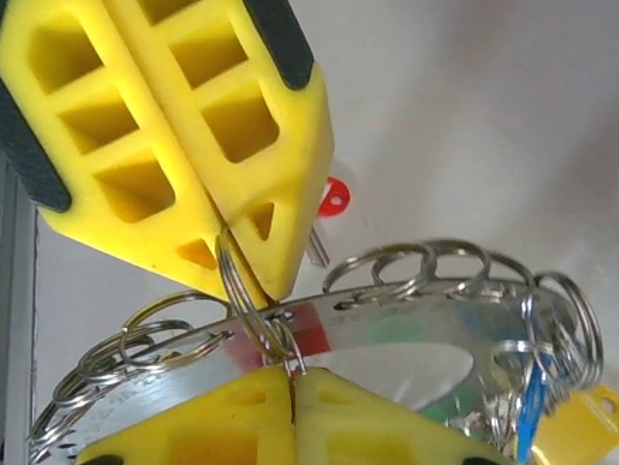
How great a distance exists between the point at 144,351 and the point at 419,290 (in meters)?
0.057

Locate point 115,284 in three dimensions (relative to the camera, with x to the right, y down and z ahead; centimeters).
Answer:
(-9.5, 2.6, 27.0)

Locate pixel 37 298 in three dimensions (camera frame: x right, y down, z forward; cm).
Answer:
(-13.6, 3.3, 27.3)

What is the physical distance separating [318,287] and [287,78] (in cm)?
17.7

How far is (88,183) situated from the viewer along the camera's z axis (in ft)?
0.288

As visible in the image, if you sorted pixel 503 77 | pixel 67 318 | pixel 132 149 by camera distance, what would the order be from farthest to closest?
pixel 503 77
pixel 67 318
pixel 132 149

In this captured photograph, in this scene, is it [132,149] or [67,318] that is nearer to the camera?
[132,149]

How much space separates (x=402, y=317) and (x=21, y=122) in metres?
0.079

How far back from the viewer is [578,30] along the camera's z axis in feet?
1.031

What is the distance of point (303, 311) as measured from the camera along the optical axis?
4.10 inches

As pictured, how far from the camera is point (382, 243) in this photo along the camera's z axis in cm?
26.3

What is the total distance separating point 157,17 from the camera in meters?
0.087

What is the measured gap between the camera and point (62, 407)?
0.398ft

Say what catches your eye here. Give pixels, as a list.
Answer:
- keyring (402, 325)

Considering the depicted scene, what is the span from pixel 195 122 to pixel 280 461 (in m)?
0.051

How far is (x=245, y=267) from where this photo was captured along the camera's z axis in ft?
0.312

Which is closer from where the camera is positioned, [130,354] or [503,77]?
[130,354]

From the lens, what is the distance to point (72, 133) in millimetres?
87
